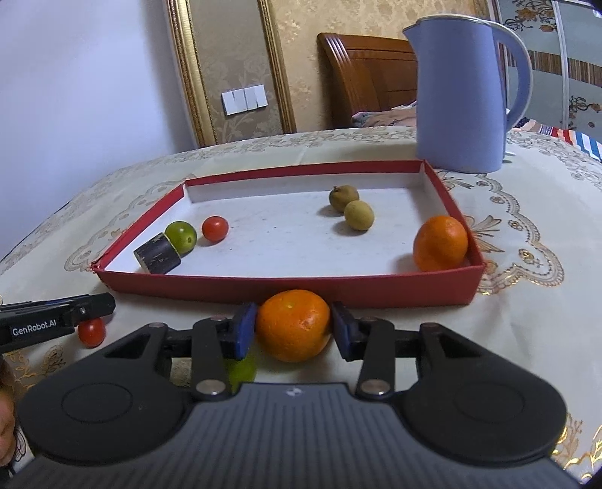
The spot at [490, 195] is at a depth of 27.2 centimeters.
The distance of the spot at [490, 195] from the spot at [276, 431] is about 34.1 centimeters.
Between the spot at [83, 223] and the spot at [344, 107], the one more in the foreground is the spot at [83, 223].
